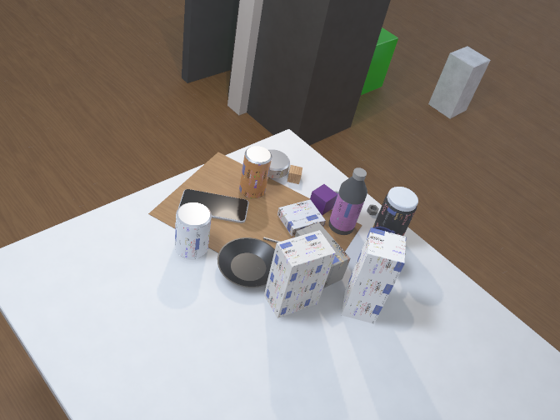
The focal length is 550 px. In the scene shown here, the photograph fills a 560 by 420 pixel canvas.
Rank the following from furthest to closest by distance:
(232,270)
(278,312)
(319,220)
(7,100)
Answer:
(7,100) → (319,220) → (232,270) → (278,312)

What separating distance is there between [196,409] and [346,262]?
1.425 ft

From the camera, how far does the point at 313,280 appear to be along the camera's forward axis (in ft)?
3.65

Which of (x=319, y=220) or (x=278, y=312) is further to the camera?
(x=319, y=220)

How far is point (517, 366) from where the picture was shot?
3.837ft

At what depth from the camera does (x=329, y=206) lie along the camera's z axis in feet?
4.55

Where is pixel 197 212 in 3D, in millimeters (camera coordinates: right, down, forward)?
(-175, 4, 1177)

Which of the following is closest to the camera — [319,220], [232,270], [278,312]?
[278,312]

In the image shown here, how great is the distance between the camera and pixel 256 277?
121.4cm

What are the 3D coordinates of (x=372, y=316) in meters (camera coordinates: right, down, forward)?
(0.195, 0.225, 1.168)

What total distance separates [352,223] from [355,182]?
121 millimetres

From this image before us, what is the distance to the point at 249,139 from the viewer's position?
2525mm

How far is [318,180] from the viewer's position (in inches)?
58.41

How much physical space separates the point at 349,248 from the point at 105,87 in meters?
1.76

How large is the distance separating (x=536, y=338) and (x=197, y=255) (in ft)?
2.56

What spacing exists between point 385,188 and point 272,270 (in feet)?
4.68

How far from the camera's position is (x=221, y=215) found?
4.336 feet

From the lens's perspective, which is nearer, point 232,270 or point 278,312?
point 278,312

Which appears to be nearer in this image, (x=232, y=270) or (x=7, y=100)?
(x=232, y=270)

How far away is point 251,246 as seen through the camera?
1.26 m

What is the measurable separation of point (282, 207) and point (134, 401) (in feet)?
1.85

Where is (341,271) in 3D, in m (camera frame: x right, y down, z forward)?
(0.135, 0.135, 1.220)

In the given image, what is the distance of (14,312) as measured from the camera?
1.07m
